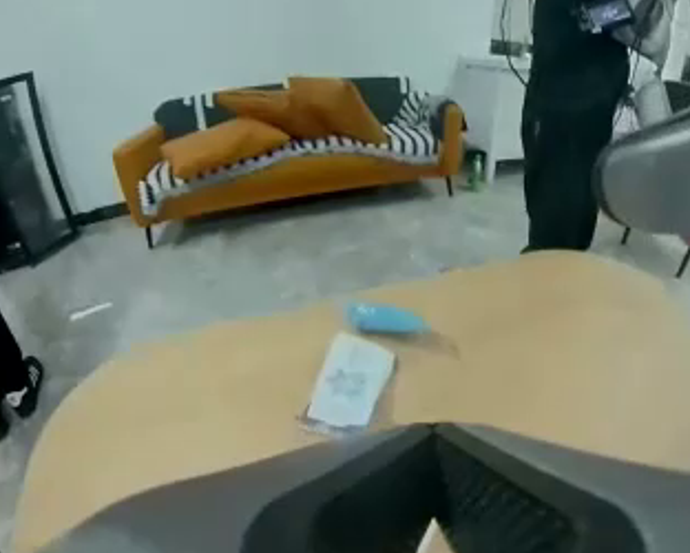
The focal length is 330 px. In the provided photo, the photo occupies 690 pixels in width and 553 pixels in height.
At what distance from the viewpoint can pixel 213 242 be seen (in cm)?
189.5

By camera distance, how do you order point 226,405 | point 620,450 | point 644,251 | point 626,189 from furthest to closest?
point 644,251 > point 226,405 > point 620,450 > point 626,189

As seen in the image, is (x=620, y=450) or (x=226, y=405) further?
(x=226, y=405)

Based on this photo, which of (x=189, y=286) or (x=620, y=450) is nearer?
(x=620, y=450)

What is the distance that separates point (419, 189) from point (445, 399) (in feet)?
6.64

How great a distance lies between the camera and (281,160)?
180.0 cm

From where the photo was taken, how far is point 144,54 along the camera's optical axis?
1.64 m

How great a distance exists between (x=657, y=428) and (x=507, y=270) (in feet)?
1.21

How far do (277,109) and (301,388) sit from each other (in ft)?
5.81

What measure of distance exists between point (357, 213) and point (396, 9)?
4.343ft

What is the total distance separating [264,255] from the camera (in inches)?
66.64

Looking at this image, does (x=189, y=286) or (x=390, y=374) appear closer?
(x=390, y=374)

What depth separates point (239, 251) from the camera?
1762 mm

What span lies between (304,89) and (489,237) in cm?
133.4

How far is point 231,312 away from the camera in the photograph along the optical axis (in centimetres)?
133.1

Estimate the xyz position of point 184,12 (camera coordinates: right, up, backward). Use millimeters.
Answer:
(-978, 1445, -1559)

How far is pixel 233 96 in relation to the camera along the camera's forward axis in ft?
5.96

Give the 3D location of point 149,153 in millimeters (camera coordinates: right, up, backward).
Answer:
(-1108, 656, -1741)

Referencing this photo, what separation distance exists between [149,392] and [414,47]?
2263 mm

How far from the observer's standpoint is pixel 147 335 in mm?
1283

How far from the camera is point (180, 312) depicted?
1.38 m

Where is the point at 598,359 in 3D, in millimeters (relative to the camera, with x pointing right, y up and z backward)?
(344, -122, -372)

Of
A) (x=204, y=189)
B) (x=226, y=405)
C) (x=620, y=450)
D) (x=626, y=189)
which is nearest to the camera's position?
(x=626, y=189)
